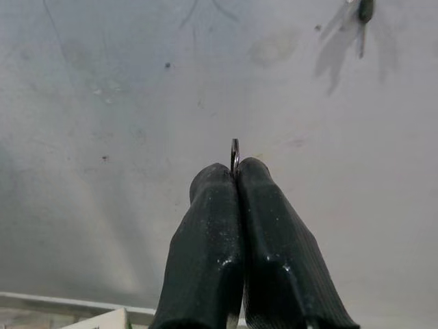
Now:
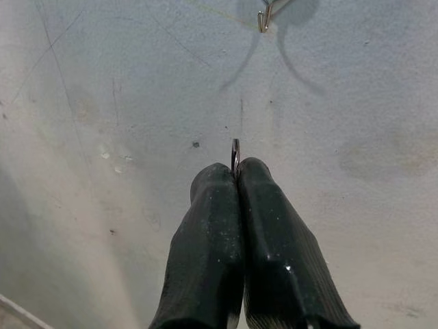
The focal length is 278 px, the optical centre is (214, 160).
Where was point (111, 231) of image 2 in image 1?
[104, 157]
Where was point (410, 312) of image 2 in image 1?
[287, 142]
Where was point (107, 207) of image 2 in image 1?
[98, 136]
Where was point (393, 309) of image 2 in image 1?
[280, 143]
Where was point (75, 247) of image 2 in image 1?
[67, 186]
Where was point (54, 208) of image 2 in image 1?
[46, 154]
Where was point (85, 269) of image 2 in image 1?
[76, 206]
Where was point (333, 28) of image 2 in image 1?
out of view
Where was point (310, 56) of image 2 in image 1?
out of view
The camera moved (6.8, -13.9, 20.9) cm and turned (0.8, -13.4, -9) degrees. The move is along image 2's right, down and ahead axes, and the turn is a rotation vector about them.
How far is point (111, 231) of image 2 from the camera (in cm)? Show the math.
Match in image 1: (104, 157)
Lens distortion: small
Corrected for the turn = (104, 157) rotated by (-0.8, 13.4, 9) degrees = (175, 150)
Disparity in y = 150 − 231 = -81 px
Pixels from centre = 150 − 160 = -10 px
Depth = (focal length × move down − pixels from centre × move ahead) / disparity = (278 × (-13.9) − (-10) × 20.9) / (-81) = (-3864.2 − (-209)) / (-81) = -3655.2 / (-81) = 45.1 cm
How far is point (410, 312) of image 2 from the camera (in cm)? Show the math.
Match in image 1: (287, 142)
Lens distortion: small
Corrected for the turn = (287, 142) rotated by (-0.8, 13.4, 9) degrees = (364, 163)
Disparity in y = 163 − 312 = -149 px
Pixels from centre = 163 − 160 = 3 px
Depth = (focal length × move down − pixels from centre × move ahead) / disparity = (278 × (-13.9) − 3 × 20.9) / (-149) = (-3864.2 − 62.7) / (-149) = -3926.9 / (-149) = 26.4 cm
